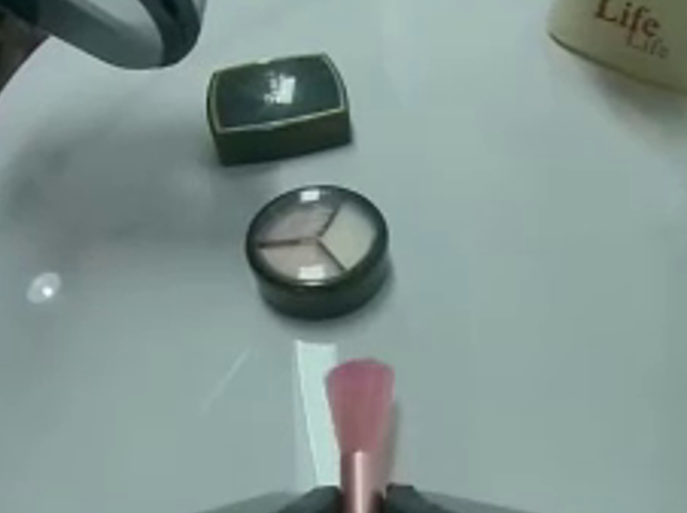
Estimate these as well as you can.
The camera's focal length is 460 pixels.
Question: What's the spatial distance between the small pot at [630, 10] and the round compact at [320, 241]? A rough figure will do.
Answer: approx 0.23 m

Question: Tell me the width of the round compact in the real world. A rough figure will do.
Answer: Probably around 0.05 m.

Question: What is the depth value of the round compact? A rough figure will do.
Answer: Depth: 0.15 m.

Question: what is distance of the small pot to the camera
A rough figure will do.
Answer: The camera is 0.23 m from the small pot.

